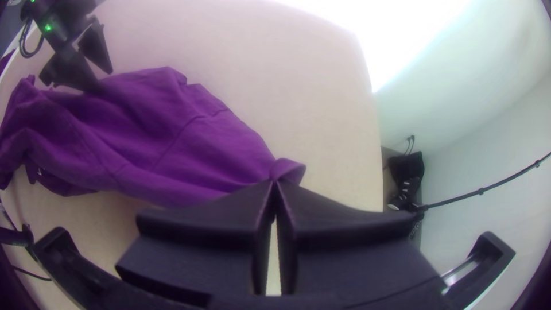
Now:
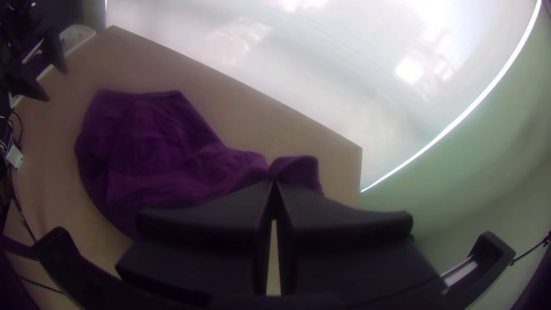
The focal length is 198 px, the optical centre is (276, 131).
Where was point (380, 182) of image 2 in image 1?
[382, 85]
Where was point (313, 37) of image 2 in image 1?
out of view
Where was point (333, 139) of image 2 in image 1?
[326, 23]
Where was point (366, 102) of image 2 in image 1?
out of view
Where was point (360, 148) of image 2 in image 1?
[356, 33]
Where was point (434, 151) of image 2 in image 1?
[433, 45]
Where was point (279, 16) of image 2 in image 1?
out of view
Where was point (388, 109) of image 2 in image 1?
out of view
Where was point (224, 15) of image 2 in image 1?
out of view
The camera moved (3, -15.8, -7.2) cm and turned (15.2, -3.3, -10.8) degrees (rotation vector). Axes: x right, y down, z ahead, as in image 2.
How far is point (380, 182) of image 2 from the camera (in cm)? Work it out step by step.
Same point in image 1: (382, 85)
Lens distortion: too large to triangulate
Depth by eye: about 89.3 cm
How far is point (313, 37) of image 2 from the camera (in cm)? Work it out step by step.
Same point in image 1: out of view, so can't triangulate
Depth by eye: about 55.8 cm
